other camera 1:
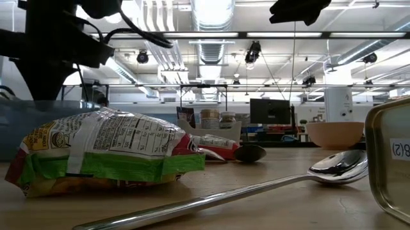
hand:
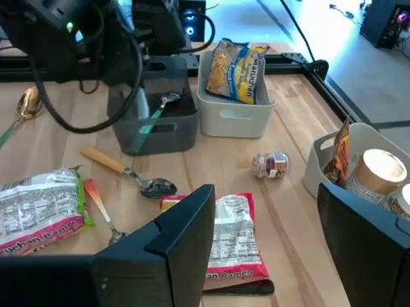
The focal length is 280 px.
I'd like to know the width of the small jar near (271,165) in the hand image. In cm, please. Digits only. 5.7
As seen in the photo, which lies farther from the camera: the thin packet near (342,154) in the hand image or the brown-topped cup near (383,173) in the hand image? thin packet
